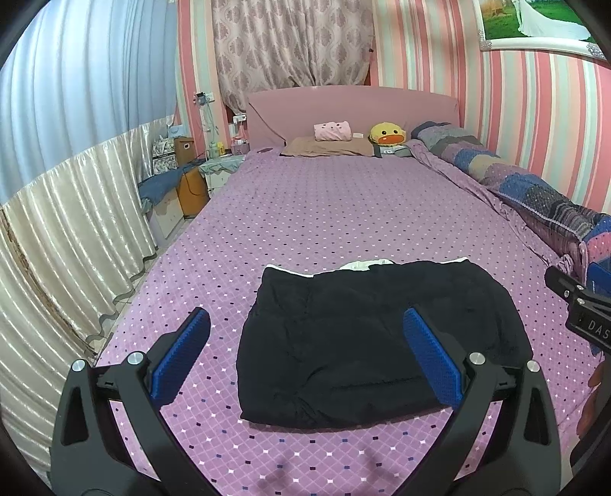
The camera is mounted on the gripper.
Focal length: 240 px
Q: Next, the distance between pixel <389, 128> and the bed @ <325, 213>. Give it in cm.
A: 128
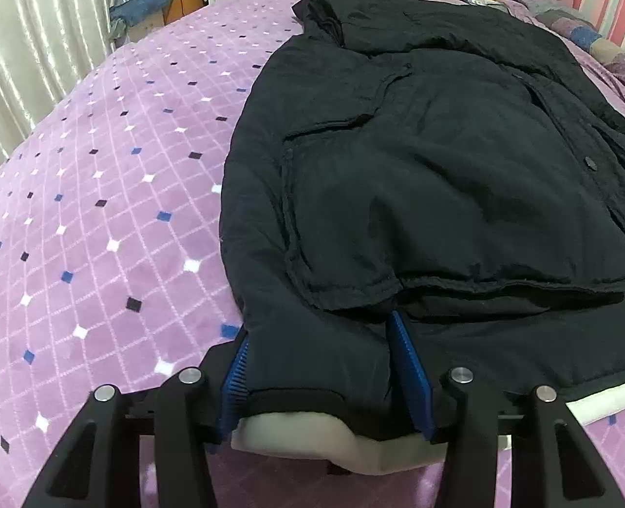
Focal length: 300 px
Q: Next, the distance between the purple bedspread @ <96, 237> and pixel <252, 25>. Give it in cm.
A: 40
